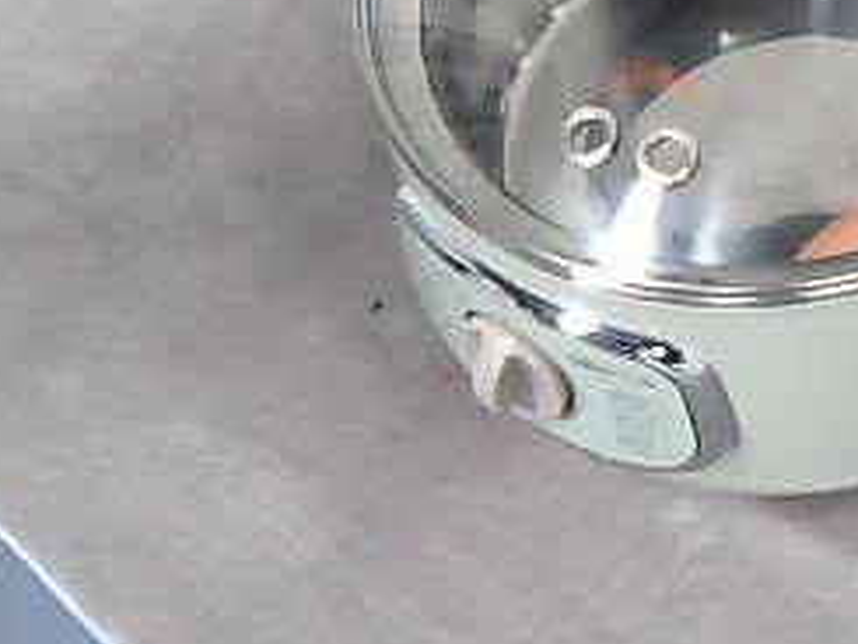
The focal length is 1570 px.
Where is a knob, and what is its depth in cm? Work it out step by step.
Position in the image: (513, 372)
Opposite edges: (466, 346), (565, 413)
Span in the image = sqrt((565 - 466)^2 + (413 - 346)^2) = 120 px
True span: about 3.5 cm
Distance from the camera = focal length * true span / span in the image = 1570 * 3.5 / 120 = 45.8 cm
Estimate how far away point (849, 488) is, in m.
0.483
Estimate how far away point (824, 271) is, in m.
0.390
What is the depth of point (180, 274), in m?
0.607
